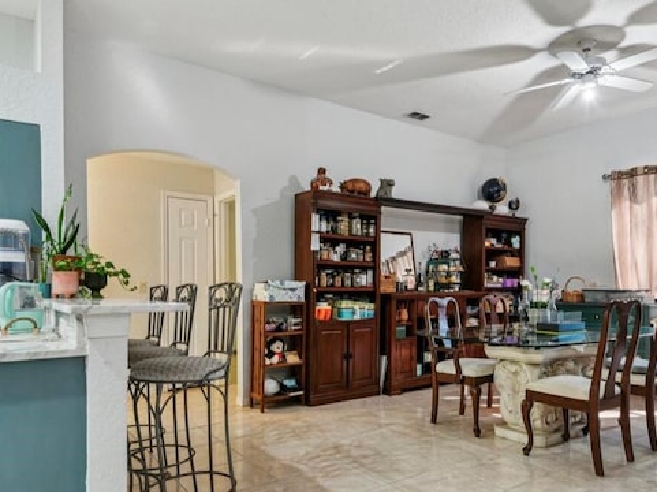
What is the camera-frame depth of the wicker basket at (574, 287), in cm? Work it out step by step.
Edges: (574, 275), (574, 303)
True size across the view ~ 31.6 cm
Size in pixels = 303 - 275 = 28 px
Focal length ~ 490 px
Distance = focal length * true size / size in pixels = 490 * 31.6 / 28 = 553.0 cm
